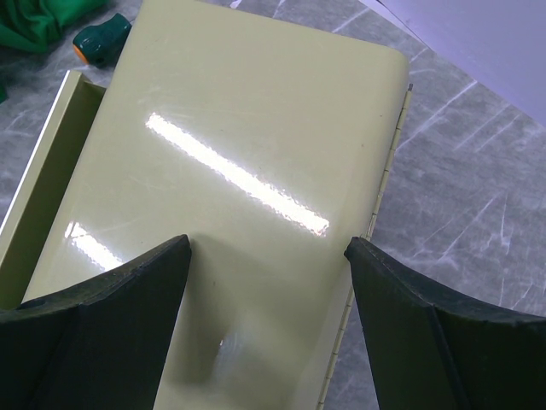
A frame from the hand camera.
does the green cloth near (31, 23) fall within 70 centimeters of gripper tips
yes
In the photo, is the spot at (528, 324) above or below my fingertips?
below
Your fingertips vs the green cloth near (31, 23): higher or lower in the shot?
lower
